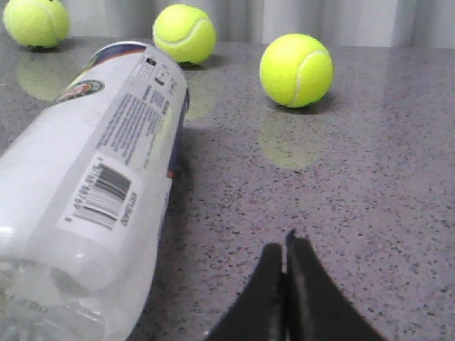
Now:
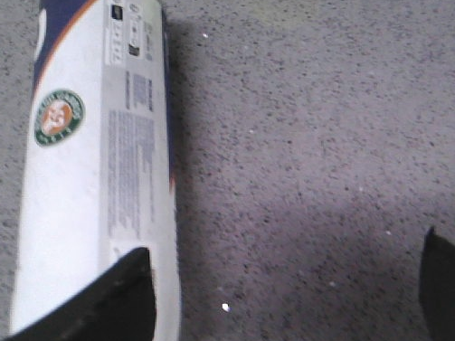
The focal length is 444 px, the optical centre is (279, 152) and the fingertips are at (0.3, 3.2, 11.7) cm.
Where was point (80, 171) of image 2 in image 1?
[83, 111]
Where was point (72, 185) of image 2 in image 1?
[72, 116]
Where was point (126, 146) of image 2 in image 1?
[134, 114]
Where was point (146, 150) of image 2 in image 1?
[152, 127]
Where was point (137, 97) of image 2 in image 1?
[154, 100]
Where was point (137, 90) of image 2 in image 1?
[155, 97]
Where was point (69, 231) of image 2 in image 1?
[55, 137]
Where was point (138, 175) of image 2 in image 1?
[140, 133]
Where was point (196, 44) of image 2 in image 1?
[210, 140]
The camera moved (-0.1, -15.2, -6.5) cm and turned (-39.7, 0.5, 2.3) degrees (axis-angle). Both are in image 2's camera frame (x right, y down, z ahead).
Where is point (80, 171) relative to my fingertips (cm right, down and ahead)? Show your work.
Same point in image 1: (83, 111)
Lens distortion: small
Without the rotation = (83, 111) rotated by (39.7, -0.5, -2.3) degrees = (-11, -279)
Parallax in y = -279 - 171 = -450 px
Pixels from centre = -279 - 152 = -431 px
Depth = (focal length · move down - pixels from centre · move ahead) / parallax = (444 · (-15.2) - (-431) · (-6.5)) / (-450) = (-6748.8 - 2801.5) / (-450) = -9550.3 / (-450) = 21.2 cm
Right of the camera = (x - centre x) · depth / focal length = (80 - 279) · 21.2 / 444 = -9.5 cm
Down from the camera = (y - centre y) · depth / focal length = (171 - 152) · 21.2 / 444 = 0.9 cm
Offset = (right, down, depth) - fingertips = (-9.5, 0.9, 21.2) - (0.3, 3.2, 11.7) = (-9.8, -2.3, 9.5) cm
Would closing now pinch that exact spot? no
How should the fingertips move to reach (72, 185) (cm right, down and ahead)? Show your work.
Same point in image 1: (72, 116)
Lens distortion: small
Without the rotation = (72, 116) rotated by (39.7, -0.5, -2.3) degrees = (-23, -269)
Parallax in y = -269 - 185 = -454 px
Pixels from centre = -269 - 152 = -421 px
Depth = (focal length · move down - pixels from centre · move ahead) / parallax = (444 · (-15.2) - (-421) · (-6.5)) / (-454) = (-6748.8 - 2736.5) / (-454) = -9485.3 / (-454) = 20.9 cm
Right of the camera ≈ -9.6 cm
Down from the camera ≈ 1.6 cm
Offset = (right, down, depth) - fingertips = (-9.6, 1.6, 20.9) - (0.3, 3.2, 11.7) = (-9.9, -1.6, 9.2) cm
Would closing now pinch that exact spot? no
